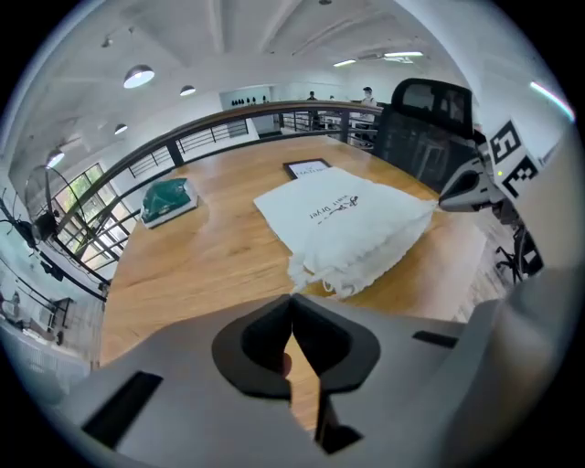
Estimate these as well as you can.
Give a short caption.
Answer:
Robot grippers at a table with a cloth bag
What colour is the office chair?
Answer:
The office chair is black.
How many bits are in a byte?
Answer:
eight
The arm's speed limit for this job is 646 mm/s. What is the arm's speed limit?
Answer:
646 mm/s
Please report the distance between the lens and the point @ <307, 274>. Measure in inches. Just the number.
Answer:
7.4
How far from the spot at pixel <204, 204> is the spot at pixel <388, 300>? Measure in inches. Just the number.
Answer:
17.8
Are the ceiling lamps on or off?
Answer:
on
